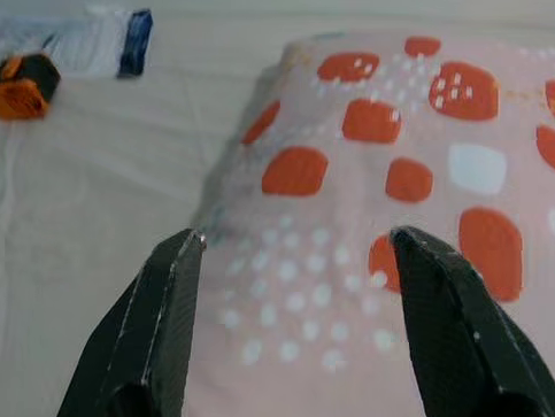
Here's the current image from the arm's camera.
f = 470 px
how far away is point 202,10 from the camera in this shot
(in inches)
Around 33.8 inches.
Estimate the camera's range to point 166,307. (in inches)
Approximately 3.1 inches.
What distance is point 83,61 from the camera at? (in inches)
It's roughly 30.0 inches from the lens.
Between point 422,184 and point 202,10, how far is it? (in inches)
The distance is about 25.5 inches.
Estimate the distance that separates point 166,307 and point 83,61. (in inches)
I get 31.1 inches.
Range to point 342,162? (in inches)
15.7 inches.
